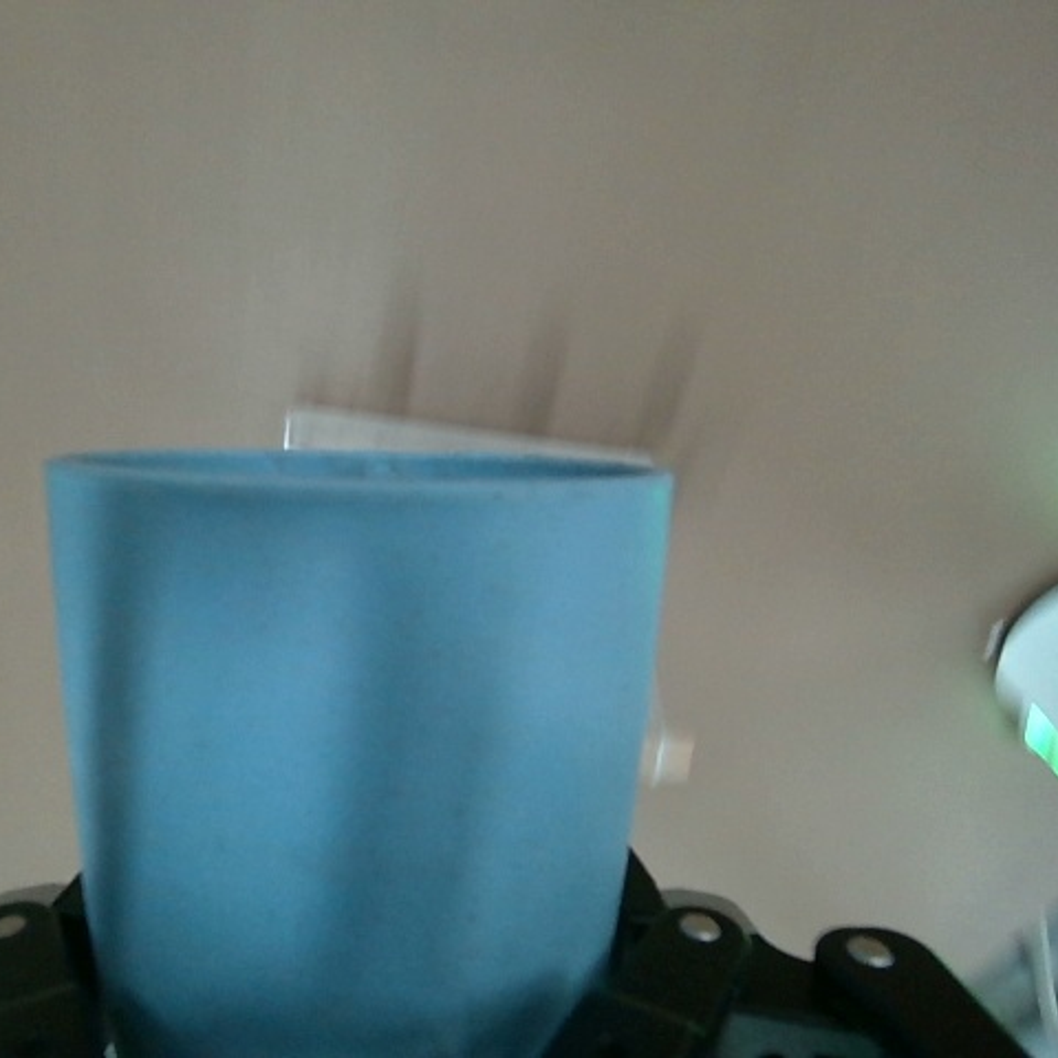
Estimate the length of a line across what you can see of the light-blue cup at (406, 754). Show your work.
True size ~ 8.0 cm
Opposite edges: (71, 754), (638, 754)
Apparent size = 638 - 71 = 567 px
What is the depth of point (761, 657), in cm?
63.6
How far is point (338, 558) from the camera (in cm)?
9.2
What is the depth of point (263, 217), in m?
0.447
